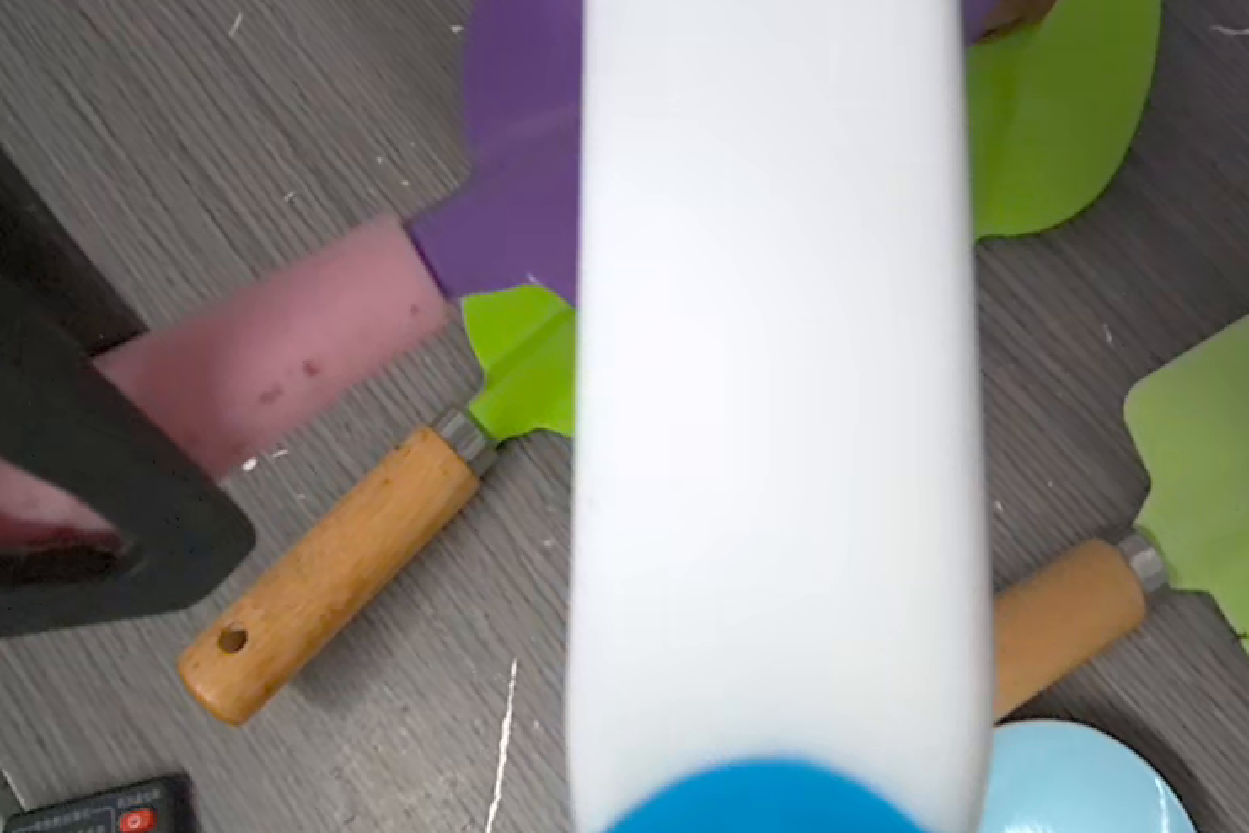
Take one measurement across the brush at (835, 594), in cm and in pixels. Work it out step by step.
True size: about 2.9 cm
Edge pixels: (568, 594), (988, 594)
Size in the image = 988 - 568 = 420 px
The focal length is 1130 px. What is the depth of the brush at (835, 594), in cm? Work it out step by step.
Depth = focal length * true size / size in the image = 1130 * 2.9 / 420 = 7.8 cm
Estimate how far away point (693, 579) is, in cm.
7.8
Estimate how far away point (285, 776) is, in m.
0.29
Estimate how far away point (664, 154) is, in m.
0.09
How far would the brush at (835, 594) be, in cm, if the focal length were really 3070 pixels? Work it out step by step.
Depth = focal length * true size / size in the image = 3070 * 2.9 / 420 = 21.2 cm
